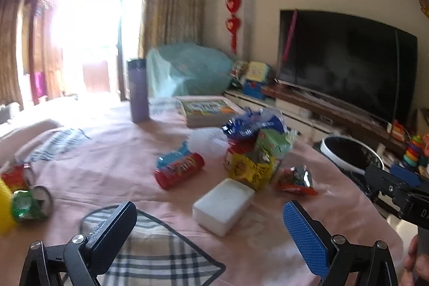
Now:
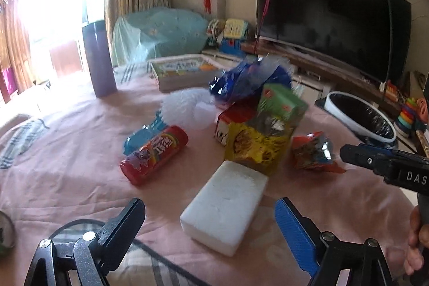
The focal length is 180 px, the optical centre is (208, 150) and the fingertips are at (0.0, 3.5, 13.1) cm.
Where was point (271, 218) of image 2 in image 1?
[255, 219]
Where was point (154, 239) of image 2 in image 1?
[172, 221]
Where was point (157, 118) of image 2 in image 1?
[184, 147]
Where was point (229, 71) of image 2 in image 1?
[237, 119]
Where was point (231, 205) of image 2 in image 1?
[226, 202]
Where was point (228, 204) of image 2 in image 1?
[225, 201]
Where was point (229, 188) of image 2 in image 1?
[227, 193]
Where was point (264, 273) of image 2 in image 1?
[244, 251]
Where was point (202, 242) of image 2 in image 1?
[204, 226]
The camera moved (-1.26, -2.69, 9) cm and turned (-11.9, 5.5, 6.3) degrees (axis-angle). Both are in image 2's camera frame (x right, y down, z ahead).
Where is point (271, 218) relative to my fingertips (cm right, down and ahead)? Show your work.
Same point in image 1: (255, 219)
Lens distortion: significant, but it mostly cancels in the depth
Corrected for the turn = (255, 219) rotated by (11.9, -5.5, -6.3) degrees = (240, 174)
Disparity in y = 174 - 218 = -44 px
Pixels from centre = 174 - 150 = 24 px
Depth = (focal length * move down - pixels from centre * move ahead) / disparity = (180 * (-2.69) - 24 * 9) / (-44) = (-484.2 - 216) / (-44) = -700.2 / (-44) = 15.9 cm
Right of the camera ≈ 6.2 cm
Down from the camera ≈ 6.6 cm
Offset = (right, down, depth) - fingertips = (6.2, 6.6, 15.9) - (0.0, 3.5, 13.1) = (6.2, 3.1, 2.8) cm
Is that point where the fingertips would close? no
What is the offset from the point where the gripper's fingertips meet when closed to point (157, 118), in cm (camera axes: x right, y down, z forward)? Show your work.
Same point in image 1: (184, 147)
Lens distortion: small
Corrected for the turn = (184, 147) rotated by (11.9, -5.5, -6.3) degrees = (163, 112)
Disparity in x = 163 - 157 = 6 px, too small to triangulate
Depth by eye ≈ 26.8 cm
Right of the camera ≈ -7.9 cm
Down from the camera ≈ -5.0 cm
Offset = (right, down, depth) - fingertips = (-7.9, -5.0, 26.8) - (0.0, 3.5, 13.1) = (-7.9, -8.5, 13.7) cm
Is that point where the fingertips would close? no
